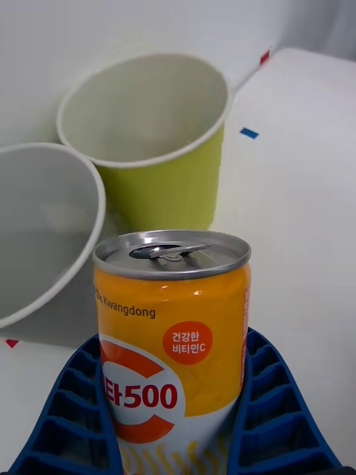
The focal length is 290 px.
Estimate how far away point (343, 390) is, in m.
0.35
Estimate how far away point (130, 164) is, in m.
0.29
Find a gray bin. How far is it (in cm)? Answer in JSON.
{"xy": [44, 245], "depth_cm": 43.9}
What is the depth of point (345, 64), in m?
0.68
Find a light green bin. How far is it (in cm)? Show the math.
Location: (167, 179)
Edges: (61, 142), (222, 142)
Apparent size = 222 - 61 = 161 px
True size ≈ 17.7 cm
Depth = focal length * true size / apparent size = 290 * 17.7 / 161 = 31.9 cm
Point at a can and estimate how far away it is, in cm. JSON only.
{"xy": [173, 326], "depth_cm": 8.1}
